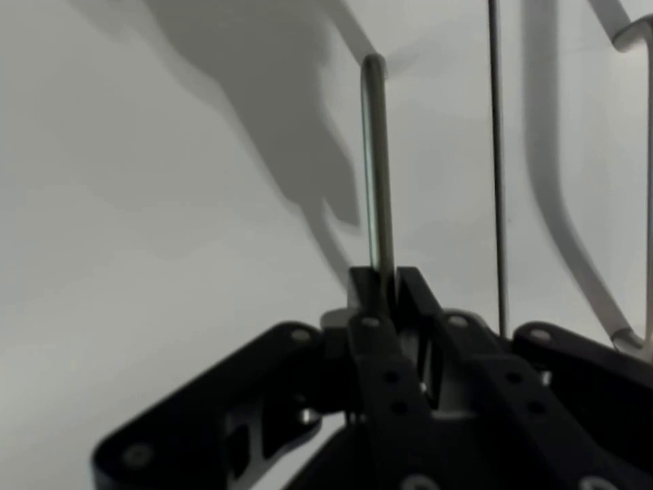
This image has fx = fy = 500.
Give me the range from the camera to the surface at 5,252. (Unit: inches) Round it. Answer in JSON. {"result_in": 8}
Between the surface at 27,229 and the surface at 536,424, which is at greater depth? Answer in JSON. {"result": "surface at 27,229"}
Guess how far the bar handle seen at 377,171 is from the lens. (Unit: inches) Round it. Answer in JSON. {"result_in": 7}
From this vantage point, how far off is the surface at 616,60, in inches? Round it. Answer in JSON. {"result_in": 7}
is the surface at 250,224 further away than 20 inches from cam
Answer in JSON. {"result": false}
Check whether the distance from the camera to the surface at 360,211 exceeds 6 inches. Answer in JSON. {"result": true}
